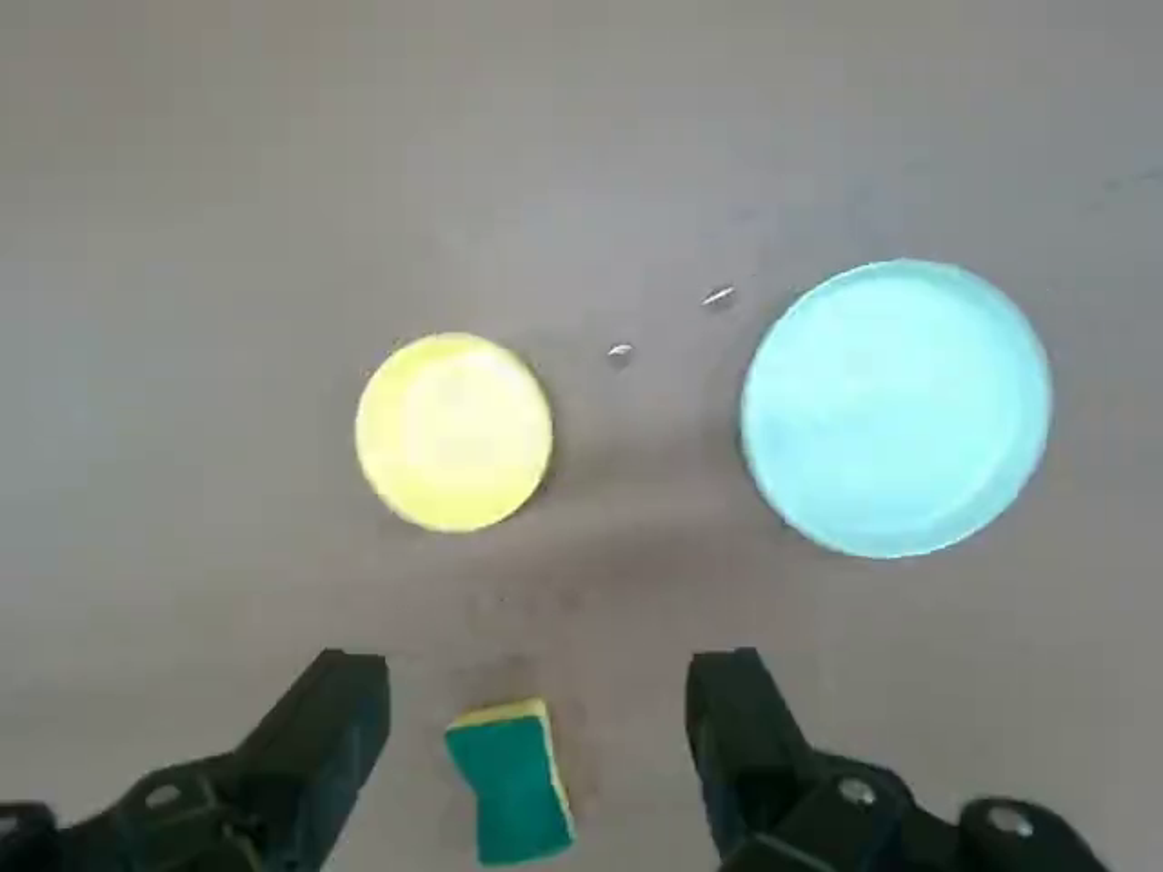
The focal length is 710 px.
The physical width of the pale mint IKEA plate comes out to 18.6 cm.
The direct distance between the small yellow dish near (453, 431) and the sponge near (511, 778) works out to 23.6 cm.
Looking through the camera, the small yellow dish is about 46.4 cm away.
